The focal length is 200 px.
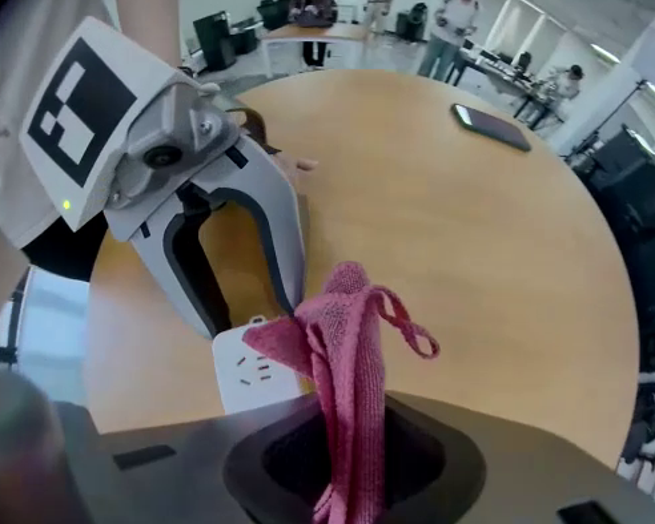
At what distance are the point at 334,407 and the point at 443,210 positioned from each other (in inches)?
8.98

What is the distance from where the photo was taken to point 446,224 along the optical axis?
0.20m

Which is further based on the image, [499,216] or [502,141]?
[502,141]

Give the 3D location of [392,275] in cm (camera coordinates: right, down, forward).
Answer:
(6.0, 1.3, 18.1)

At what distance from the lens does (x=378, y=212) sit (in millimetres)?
208

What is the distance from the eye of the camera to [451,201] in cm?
21.5

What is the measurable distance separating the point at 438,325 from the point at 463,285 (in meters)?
0.05

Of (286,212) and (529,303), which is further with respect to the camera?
(529,303)

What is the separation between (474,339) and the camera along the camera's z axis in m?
0.15

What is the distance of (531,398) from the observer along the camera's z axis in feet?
0.40

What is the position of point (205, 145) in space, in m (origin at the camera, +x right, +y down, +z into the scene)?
(-0.065, -0.062, 0.095)

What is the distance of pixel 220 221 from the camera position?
0.20 meters

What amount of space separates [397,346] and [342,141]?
0.26 meters

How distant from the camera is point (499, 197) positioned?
22.2 cm

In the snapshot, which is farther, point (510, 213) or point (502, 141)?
point (502, 141)

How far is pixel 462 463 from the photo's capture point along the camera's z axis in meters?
0.03

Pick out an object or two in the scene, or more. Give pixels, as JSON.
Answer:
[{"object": "pink cloth", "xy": [344, 354]}]

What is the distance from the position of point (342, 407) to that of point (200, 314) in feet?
0.38
